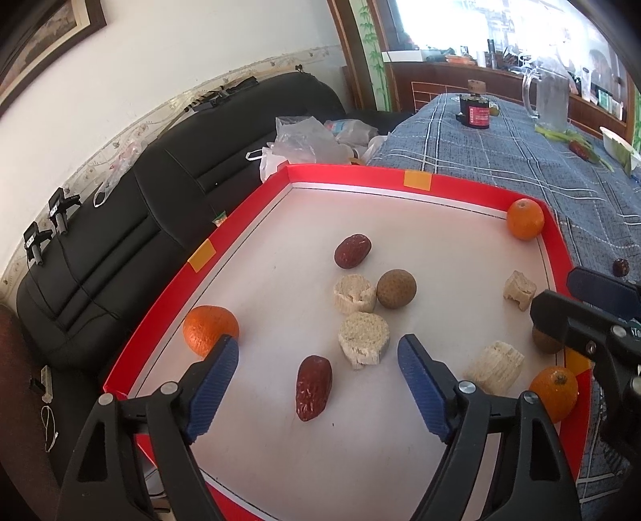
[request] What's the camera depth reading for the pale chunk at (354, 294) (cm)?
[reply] Approximately 13.0 cm.
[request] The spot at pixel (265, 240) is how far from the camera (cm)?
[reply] The camera is 19.7 cm from the spot at pixel (265, 240).
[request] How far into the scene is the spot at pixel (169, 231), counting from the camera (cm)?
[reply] The depth is 72.8 cm.
